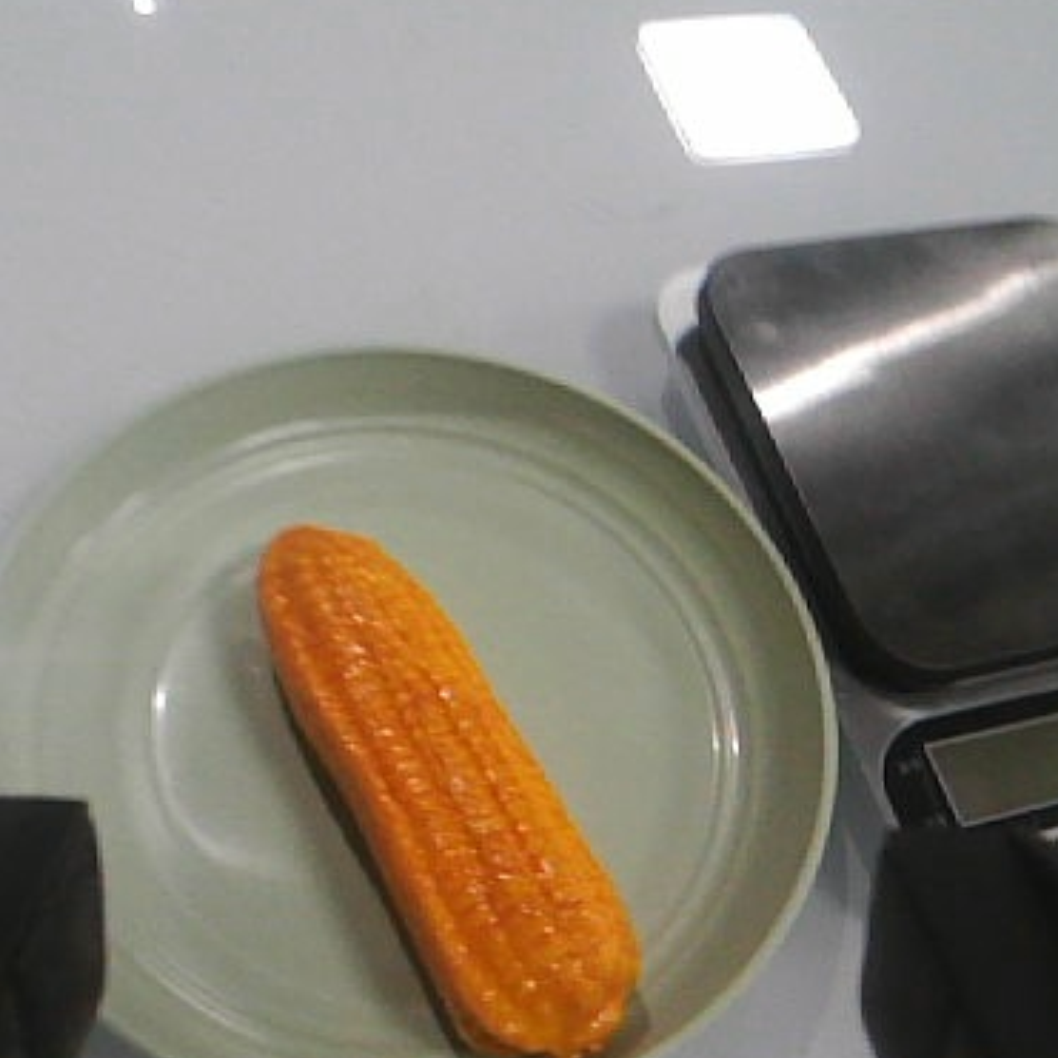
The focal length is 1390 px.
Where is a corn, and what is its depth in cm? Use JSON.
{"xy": [440, 785], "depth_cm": 28.9}
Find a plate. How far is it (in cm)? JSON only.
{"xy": [700, 645], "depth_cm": 35.9}
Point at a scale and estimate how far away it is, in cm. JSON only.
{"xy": [1028, 491], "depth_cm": 36.9}
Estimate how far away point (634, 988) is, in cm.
30.7
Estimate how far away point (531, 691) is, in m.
0.35
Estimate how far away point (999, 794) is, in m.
0.34
